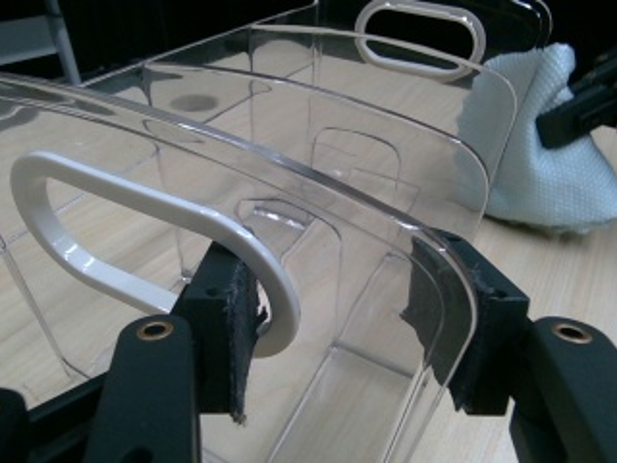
**how about the point at (251, 278), is it farther than 3.5 centimetres from the camera
Answer yes or no.**
Yes.

**Which one's further back, the point at (228, 294) or the point at (521, 201)?**
The point at (521, 201).

**How far is the point at (253, 423) from where the picture was taken?**
18.4 centimetres.

